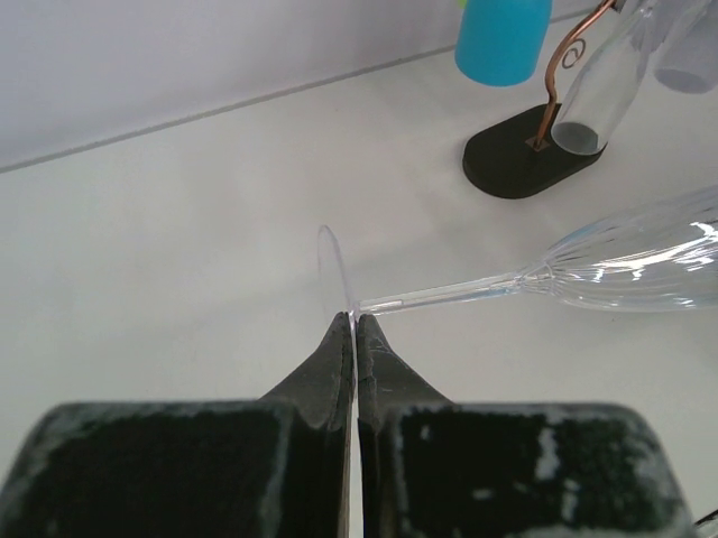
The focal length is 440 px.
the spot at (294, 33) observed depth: 66 centimeters
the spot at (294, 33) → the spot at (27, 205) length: 45 centimeters
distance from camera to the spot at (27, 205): 58 centimeters
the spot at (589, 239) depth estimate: 16 centimeters
